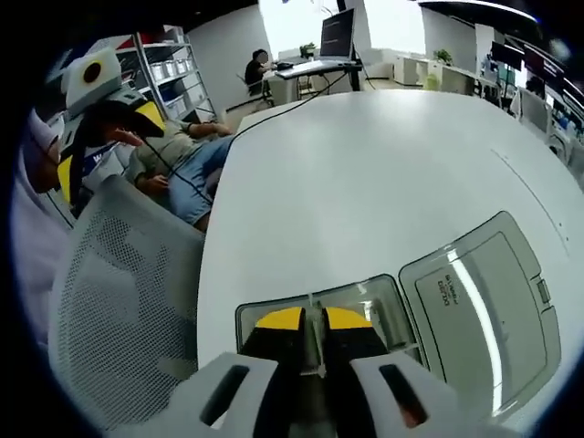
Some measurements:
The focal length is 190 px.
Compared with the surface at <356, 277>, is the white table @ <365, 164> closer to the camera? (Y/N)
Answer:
N
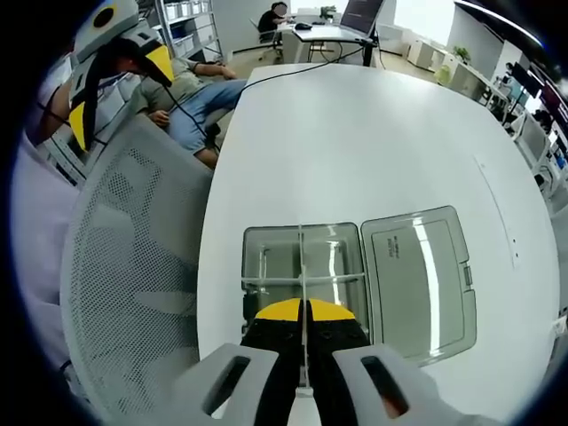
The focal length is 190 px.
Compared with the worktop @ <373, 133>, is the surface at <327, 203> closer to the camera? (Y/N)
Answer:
Y
